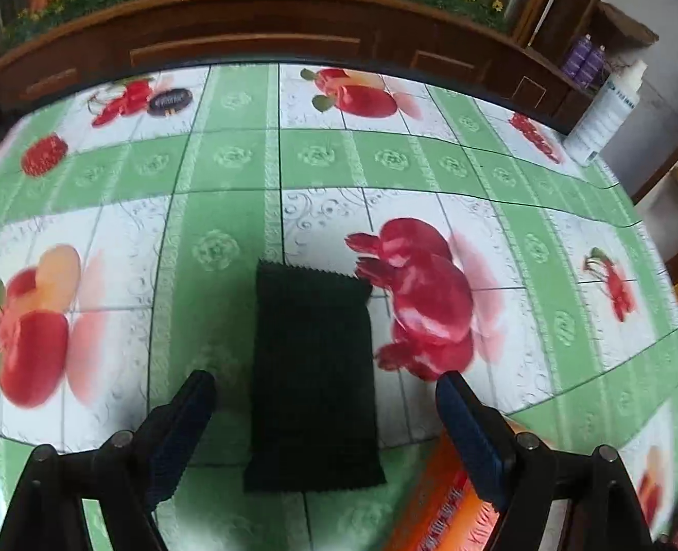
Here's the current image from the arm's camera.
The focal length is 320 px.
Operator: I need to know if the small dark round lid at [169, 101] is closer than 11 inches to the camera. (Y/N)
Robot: Y
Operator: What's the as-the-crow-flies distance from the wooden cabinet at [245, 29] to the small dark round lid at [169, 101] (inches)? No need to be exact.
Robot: 28
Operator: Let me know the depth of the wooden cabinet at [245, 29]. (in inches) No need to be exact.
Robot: 25
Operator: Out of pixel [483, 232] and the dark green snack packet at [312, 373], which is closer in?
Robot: dark green snack packet at [312, 373]
